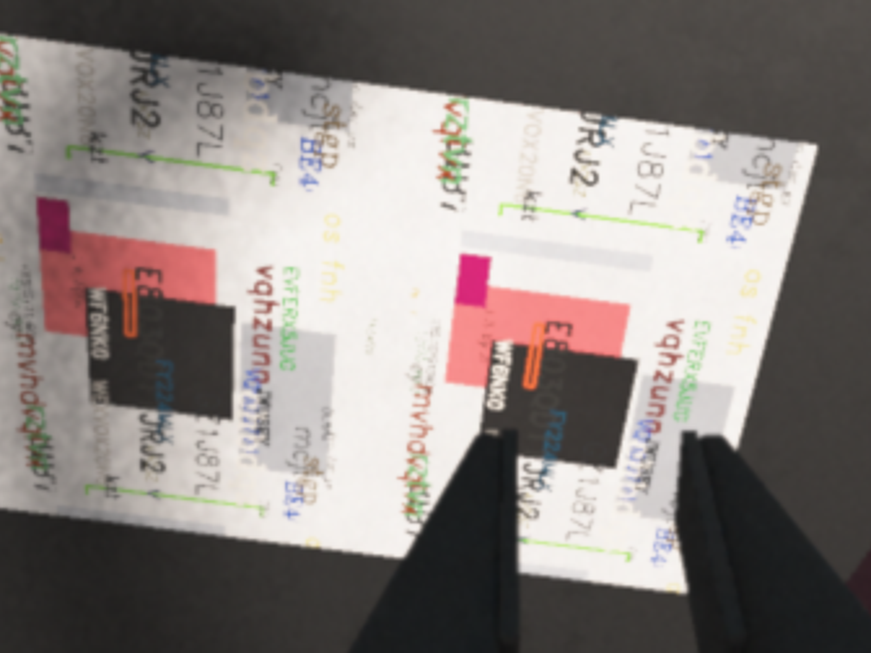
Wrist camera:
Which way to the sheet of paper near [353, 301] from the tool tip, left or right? Left.
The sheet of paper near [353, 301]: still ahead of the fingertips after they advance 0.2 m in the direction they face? Yes.
